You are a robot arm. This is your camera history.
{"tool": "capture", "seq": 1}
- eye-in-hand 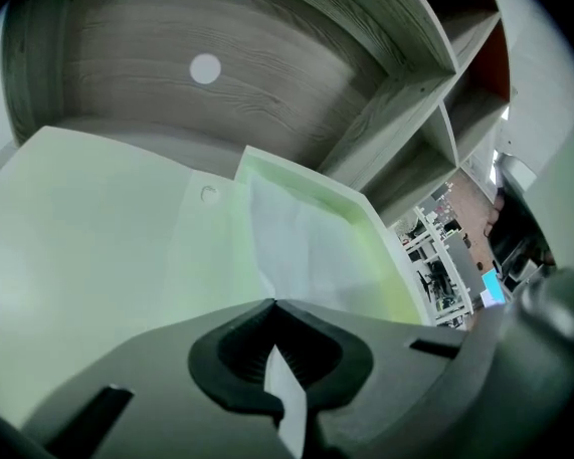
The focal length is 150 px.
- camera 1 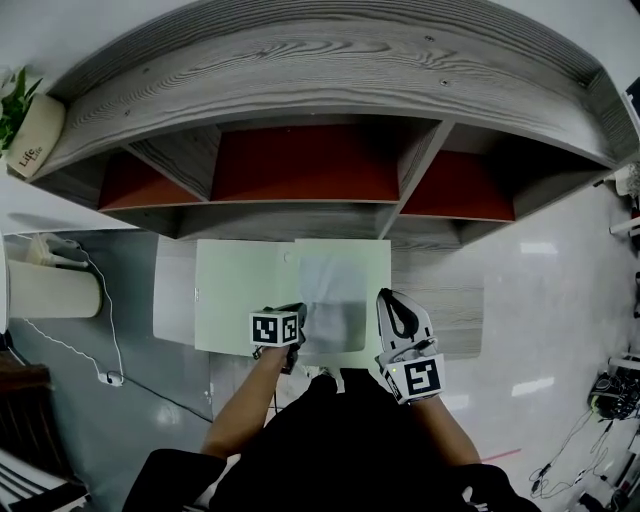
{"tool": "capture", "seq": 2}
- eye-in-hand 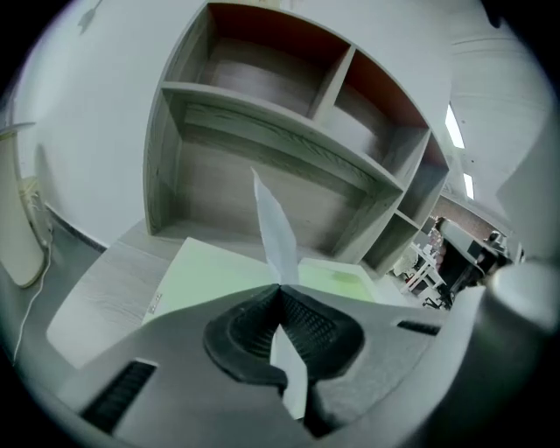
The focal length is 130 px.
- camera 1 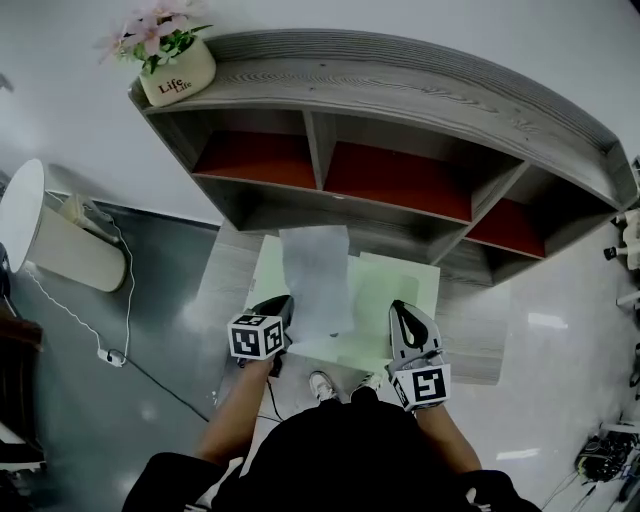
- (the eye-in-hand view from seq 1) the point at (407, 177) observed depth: 0.40 meters.
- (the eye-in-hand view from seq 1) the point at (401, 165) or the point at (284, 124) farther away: The point at (401, 165).
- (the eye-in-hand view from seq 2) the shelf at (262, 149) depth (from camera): 0.32 meters.
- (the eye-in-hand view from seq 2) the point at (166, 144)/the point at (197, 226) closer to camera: The point at (166, 144).
